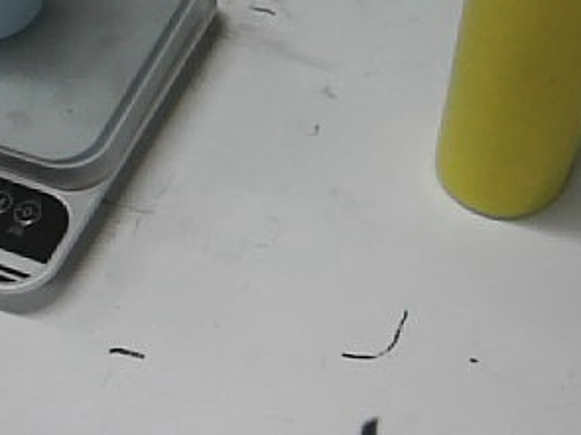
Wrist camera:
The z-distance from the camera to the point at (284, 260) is 44.0 centimetres.
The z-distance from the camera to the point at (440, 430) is 39.3 centimetres.
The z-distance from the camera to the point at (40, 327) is 42.0 centimetres.
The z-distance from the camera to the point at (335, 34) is 52.1 centimetres.
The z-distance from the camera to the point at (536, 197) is 44.2 centimetres.
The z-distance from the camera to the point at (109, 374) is 40.7 centimetres.
